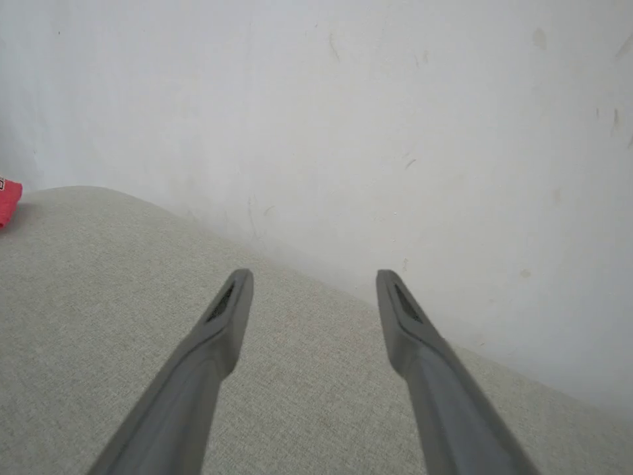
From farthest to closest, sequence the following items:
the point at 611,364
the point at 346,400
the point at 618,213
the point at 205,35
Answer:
1. the point at 205,35
2. the point at 611,364
3. the point at 618,213
4. the point at 346,400

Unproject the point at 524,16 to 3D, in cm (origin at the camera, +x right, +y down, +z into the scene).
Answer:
(17.1, -18.1, 26.0)

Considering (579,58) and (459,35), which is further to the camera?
(459,35)

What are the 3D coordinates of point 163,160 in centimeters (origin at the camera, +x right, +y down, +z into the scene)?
(-28.7, -14.4, 61.0)

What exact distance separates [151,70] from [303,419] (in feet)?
1.889

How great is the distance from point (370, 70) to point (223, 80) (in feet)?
0.745

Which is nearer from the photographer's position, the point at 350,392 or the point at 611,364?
the point at 350,392

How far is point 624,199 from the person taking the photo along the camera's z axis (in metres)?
0.270

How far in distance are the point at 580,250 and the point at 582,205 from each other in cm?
4.4

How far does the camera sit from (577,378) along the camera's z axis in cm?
34.8

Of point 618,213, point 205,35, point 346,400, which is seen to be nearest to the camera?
point 346,400

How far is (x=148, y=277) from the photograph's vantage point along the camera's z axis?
0.309 metres

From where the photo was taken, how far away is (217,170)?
1.774 ft

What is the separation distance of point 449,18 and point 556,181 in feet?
0.578

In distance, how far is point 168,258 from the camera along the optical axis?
34.9 cm

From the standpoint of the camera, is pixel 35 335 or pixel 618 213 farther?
pixel 618 213

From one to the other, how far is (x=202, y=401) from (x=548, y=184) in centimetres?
33.8

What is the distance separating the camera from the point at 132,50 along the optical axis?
1.762 ft

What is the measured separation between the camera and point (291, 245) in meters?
0.512

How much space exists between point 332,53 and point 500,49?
0.170m

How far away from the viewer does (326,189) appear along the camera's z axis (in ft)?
1.433

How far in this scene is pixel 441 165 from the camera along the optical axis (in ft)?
1.128

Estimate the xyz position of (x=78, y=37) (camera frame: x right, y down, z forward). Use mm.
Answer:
(-450, -378, 599)
